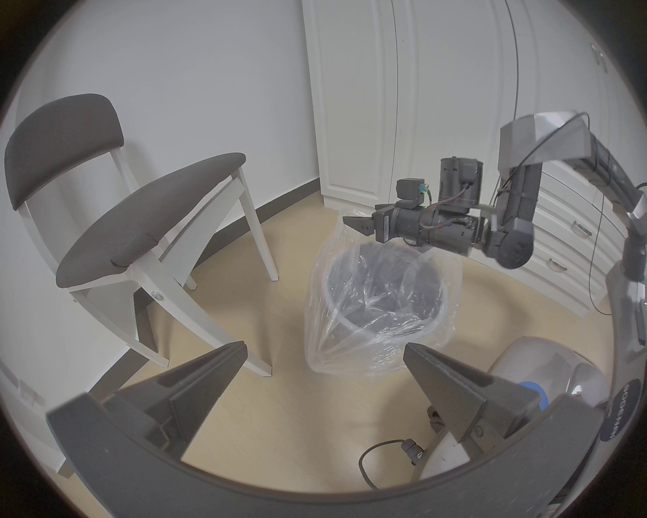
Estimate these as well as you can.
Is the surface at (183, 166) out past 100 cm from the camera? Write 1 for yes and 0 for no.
0
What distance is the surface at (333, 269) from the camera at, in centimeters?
32.8 cm
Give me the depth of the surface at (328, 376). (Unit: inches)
15.3 in
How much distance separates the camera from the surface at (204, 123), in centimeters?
50.1 cm
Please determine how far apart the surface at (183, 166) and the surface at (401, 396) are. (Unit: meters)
1.043 m
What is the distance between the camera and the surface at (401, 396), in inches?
13.0 in
